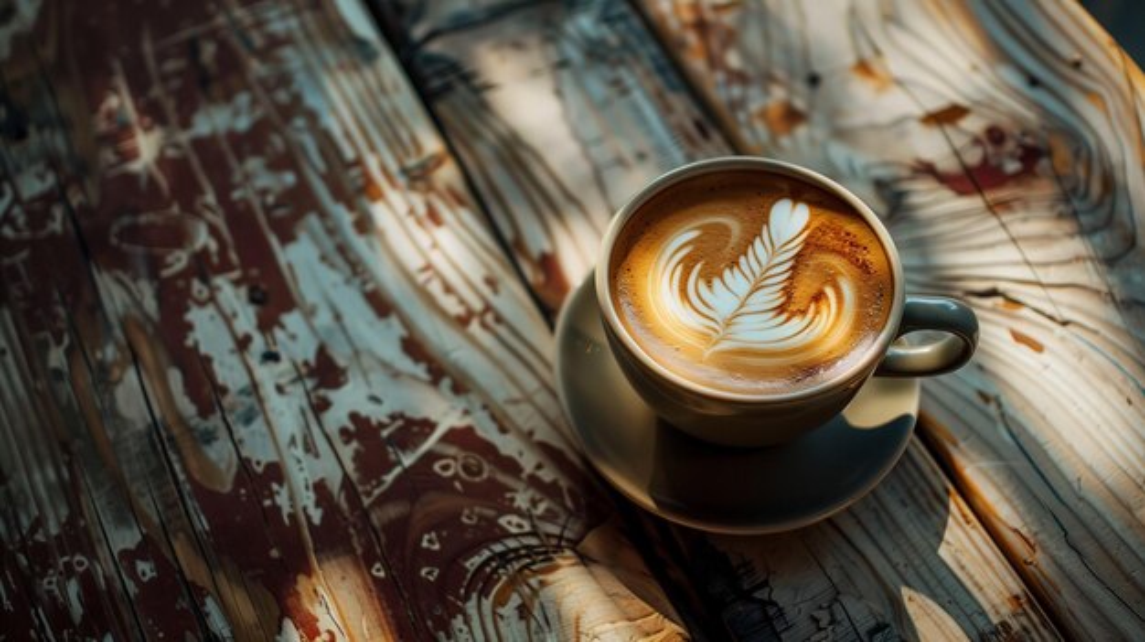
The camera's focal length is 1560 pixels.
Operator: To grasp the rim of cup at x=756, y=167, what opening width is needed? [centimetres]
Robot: Somewhere near 9.7 cm.
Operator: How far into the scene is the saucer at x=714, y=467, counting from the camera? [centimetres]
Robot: I'd say 52.0 cm.
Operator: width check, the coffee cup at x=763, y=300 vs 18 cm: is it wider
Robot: no
